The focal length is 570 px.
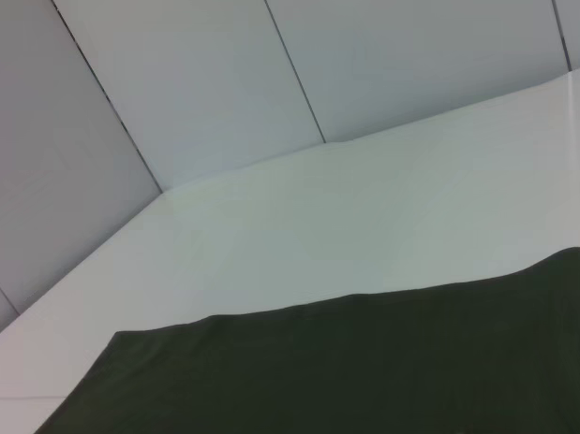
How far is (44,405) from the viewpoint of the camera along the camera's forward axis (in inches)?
23.69

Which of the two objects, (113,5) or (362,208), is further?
(113,5)

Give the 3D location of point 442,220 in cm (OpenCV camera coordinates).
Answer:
(15.6, 0.3, 57.8)

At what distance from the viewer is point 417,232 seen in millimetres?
579

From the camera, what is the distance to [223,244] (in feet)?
2.598

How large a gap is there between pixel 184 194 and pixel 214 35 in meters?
0.318

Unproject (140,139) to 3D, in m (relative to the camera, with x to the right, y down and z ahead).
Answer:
(-0.302, -0.156, 1.152)

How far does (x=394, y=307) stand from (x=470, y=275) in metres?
0.069

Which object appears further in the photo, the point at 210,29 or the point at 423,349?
the point at 210,29

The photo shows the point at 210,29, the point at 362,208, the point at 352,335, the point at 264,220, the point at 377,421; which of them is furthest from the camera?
the point at 210,29

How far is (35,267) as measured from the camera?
944 mm

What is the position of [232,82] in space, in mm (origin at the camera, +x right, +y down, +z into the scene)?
(-101, -238, 1005)

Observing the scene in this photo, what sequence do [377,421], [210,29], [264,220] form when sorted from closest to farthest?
[377,421], [264,220], [210,29]

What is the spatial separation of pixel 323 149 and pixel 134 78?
38.7 cm

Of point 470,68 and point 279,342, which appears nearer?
point 279,342

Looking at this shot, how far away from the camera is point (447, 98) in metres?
0.886

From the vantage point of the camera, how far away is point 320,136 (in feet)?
3.284

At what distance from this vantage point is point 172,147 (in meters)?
1.133

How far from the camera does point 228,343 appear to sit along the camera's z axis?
54.7cm

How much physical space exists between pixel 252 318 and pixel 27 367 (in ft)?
1.080

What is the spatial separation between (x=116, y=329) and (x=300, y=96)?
0.498 metres

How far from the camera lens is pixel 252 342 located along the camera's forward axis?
527mm

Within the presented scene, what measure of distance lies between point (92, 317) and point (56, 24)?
582 mm
